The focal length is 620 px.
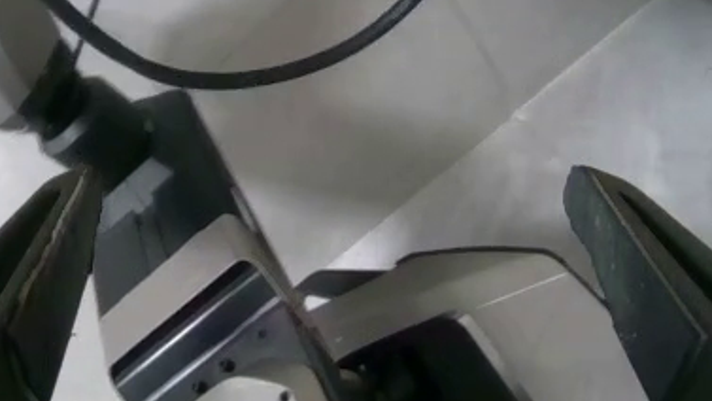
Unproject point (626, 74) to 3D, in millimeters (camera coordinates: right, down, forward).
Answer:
(341, -161, 827)

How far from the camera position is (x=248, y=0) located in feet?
2.194

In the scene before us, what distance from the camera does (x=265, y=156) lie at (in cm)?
81.3

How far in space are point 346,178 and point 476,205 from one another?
0.183 meters

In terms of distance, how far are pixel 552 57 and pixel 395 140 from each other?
0.239 meters

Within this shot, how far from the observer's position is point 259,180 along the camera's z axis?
32.97 inches

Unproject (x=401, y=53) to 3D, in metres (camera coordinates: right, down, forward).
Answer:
(0.054, -0.182, 0.780)

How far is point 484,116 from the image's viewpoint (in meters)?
0.904

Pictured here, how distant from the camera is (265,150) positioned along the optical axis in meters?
0.805

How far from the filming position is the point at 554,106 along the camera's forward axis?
866 millimetres

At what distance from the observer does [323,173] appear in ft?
2.862

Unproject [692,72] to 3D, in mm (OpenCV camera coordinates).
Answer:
(396, -152, 779)

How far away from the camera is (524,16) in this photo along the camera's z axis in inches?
32.02

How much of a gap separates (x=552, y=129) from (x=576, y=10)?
0.156m

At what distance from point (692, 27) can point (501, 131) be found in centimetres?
25.6

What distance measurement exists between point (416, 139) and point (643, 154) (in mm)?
282

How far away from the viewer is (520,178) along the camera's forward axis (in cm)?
84.5

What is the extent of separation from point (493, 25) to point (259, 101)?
0.312 metres
